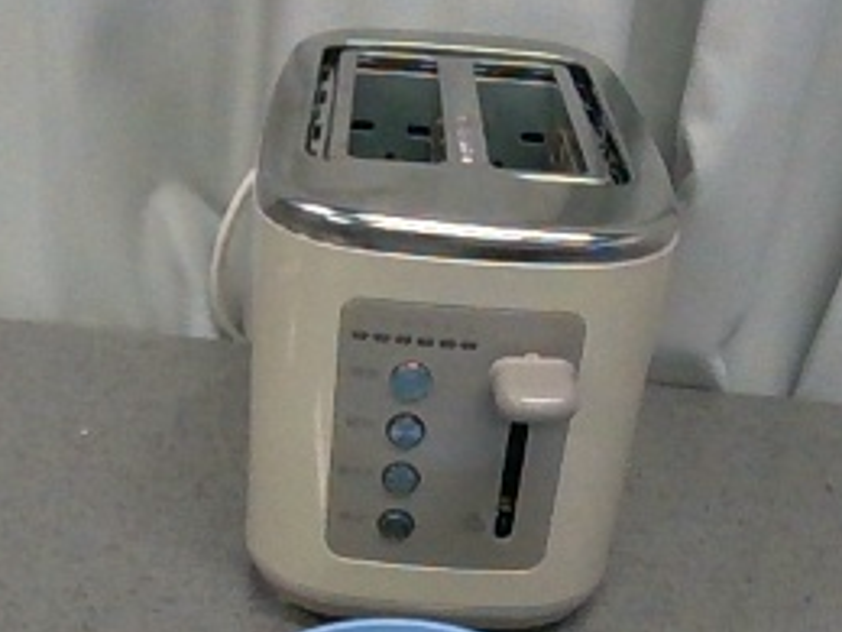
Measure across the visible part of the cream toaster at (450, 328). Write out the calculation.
True span ≈ 14.4 cm
Edges: (249, 313), (653, 345)
Span in pixels = √((653 - 249)² + (345 - 313)²) = 405 px
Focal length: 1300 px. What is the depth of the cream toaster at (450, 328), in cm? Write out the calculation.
Distance from the camera = focal length × true span / span in pixels = 1300 × 14.4 / 405 = 46.2 cm
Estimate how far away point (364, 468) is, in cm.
47.5
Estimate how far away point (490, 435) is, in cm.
46.5
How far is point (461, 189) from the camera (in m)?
0.448
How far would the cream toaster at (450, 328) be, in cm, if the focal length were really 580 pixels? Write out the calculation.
Distance from the camera = focal length × true span / span in pixels = 580 × 14.4 / 405 = 20.6 cm
